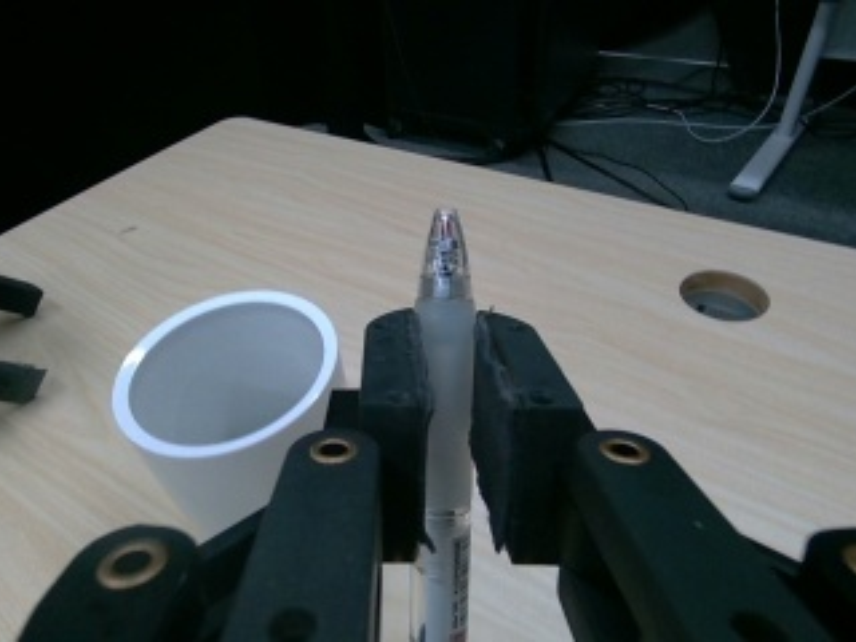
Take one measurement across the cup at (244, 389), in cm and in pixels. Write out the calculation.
Physical size ≈ 8.2 cm
Edges: (146, 462), (331, 325)
Size in the image = sqrt((331 - 146)^2 + (462 - 325)^2) = 230 px
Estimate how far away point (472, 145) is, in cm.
185.9
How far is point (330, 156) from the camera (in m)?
0.565
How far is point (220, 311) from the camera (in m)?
0.250
